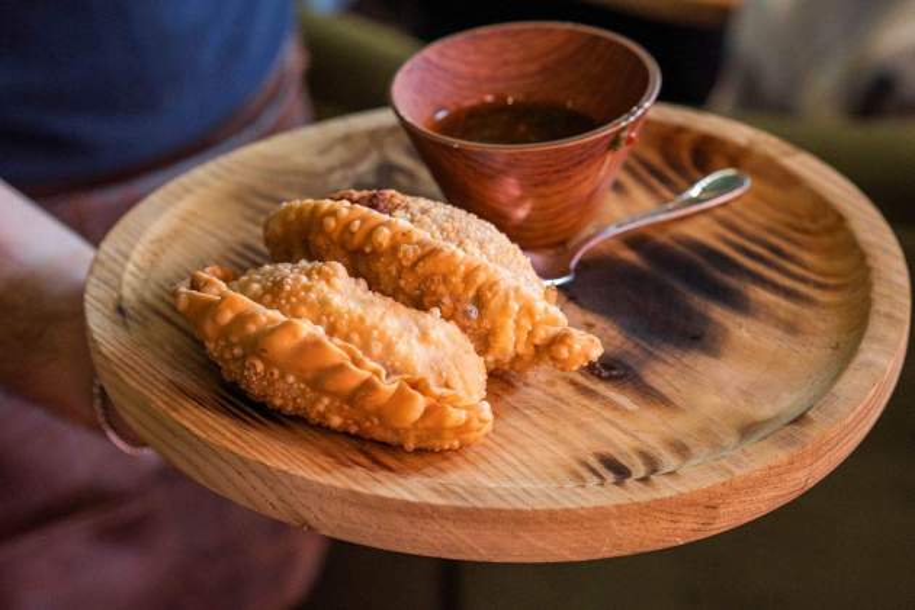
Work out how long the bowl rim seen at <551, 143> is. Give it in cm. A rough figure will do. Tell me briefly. 9 centimeters.
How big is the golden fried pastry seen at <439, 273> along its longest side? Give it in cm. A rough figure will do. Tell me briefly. Around 11 centimeters, longest side.
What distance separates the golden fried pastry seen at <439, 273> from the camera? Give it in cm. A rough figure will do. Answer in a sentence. The golden fried pastry seen at <439, 273> sits about 50 centimeters away.
